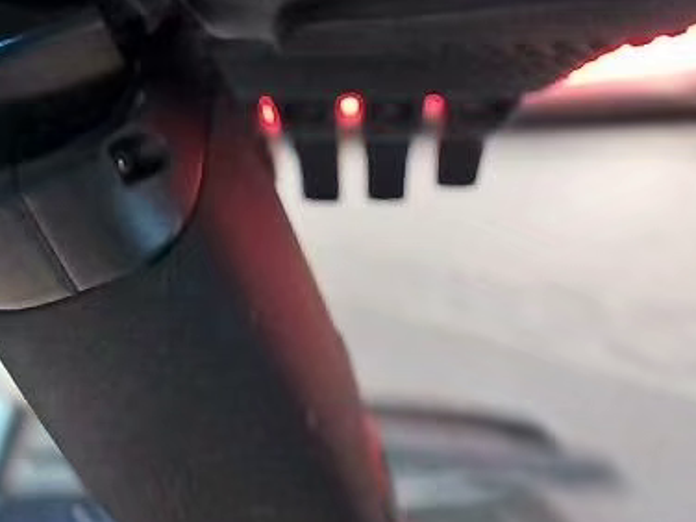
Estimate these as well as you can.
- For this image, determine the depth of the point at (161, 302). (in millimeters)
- 66 millimeters
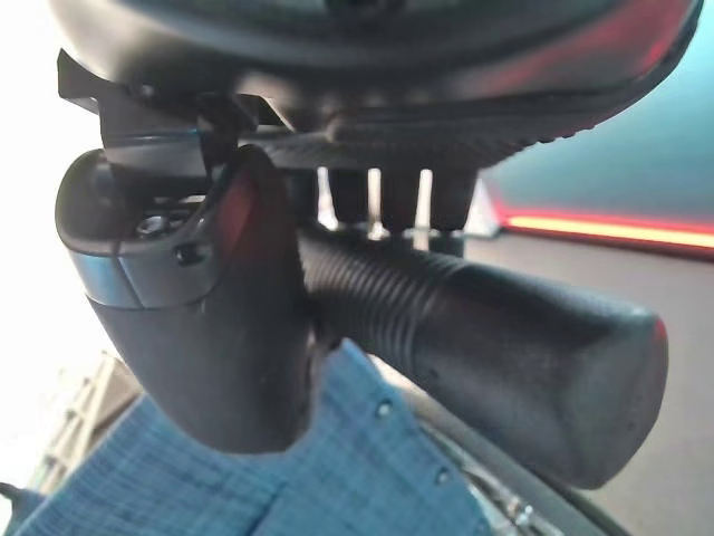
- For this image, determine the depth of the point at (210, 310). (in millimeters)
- 63 millimeters
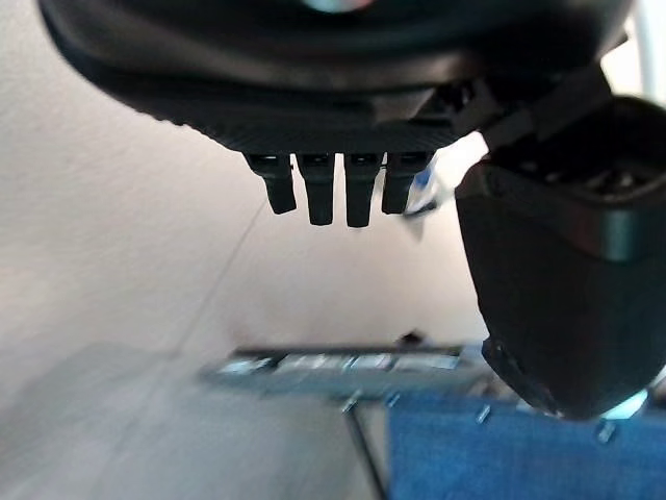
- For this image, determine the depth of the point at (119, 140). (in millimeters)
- 525 millimeters
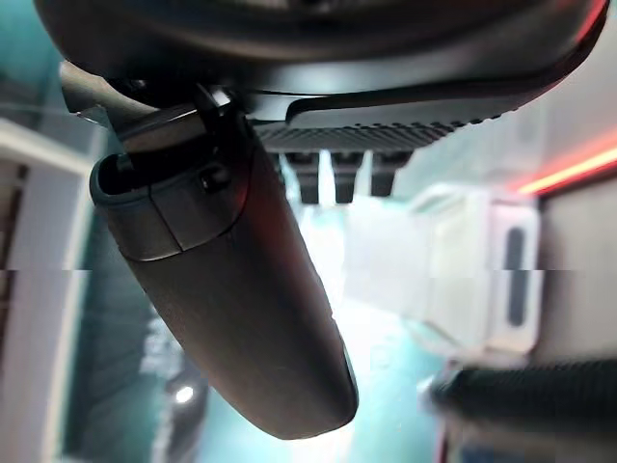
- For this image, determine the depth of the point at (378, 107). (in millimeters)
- 64 millimeters
